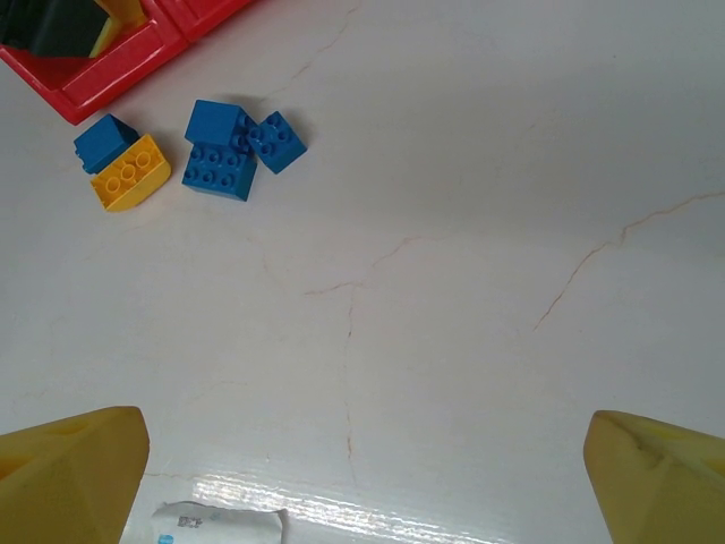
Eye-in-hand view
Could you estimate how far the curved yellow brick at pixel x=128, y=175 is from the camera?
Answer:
35.1cm
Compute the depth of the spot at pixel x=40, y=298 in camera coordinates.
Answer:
37.7cm
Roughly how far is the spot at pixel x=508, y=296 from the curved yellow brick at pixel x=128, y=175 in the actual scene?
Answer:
30.2cm
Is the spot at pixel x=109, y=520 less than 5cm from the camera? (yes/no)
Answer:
no
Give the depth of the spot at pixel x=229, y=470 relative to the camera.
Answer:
31.6cm
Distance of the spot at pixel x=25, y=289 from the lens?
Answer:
38.1cm
